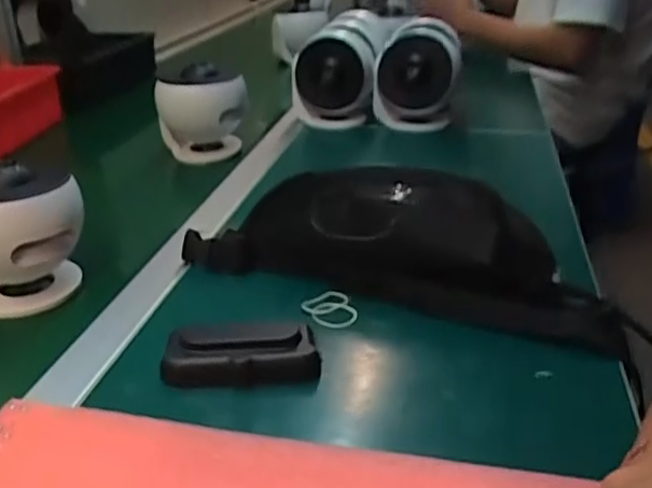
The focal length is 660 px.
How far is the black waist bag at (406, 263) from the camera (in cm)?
55.9
